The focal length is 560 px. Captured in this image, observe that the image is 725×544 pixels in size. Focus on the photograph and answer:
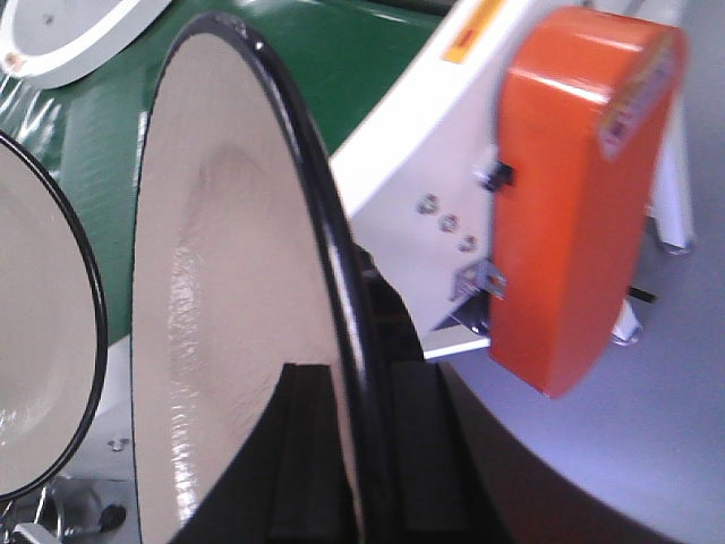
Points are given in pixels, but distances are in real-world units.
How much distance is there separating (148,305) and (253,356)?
8.7 cm

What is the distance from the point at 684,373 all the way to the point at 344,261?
1.127 m

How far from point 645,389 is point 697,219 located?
36.0cm

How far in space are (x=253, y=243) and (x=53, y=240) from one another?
0.757 feet

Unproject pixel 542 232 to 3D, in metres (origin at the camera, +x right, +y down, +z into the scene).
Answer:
(0.159, -0.018, 0.487)

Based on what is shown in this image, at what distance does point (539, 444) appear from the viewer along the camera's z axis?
1.112m

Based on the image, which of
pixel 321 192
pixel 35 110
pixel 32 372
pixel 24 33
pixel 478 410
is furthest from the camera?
pixel 24 33

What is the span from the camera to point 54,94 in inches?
34.31

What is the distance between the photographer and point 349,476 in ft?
0.278

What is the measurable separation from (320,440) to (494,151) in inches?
15.70

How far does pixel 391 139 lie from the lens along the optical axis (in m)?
0.434

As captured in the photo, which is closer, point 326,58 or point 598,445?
point 326,58

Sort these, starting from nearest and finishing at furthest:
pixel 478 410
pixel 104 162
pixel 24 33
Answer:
1. pixel 478 410
2. pixel 104 162
3. pixel 24 33

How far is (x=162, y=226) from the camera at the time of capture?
0.232 meters

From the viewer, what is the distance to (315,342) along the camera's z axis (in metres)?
0.135

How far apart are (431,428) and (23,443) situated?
14.29 inches

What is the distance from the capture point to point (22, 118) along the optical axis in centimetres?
89.8

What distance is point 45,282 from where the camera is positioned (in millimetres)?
355

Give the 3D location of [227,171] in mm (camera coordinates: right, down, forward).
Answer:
(-41, -25, 174)

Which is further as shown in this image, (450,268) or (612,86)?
(450,268)

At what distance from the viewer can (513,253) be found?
524mm

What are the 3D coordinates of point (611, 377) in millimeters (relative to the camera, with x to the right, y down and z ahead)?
(487, 243, 1086)

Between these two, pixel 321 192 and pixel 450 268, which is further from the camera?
pixel 450 268
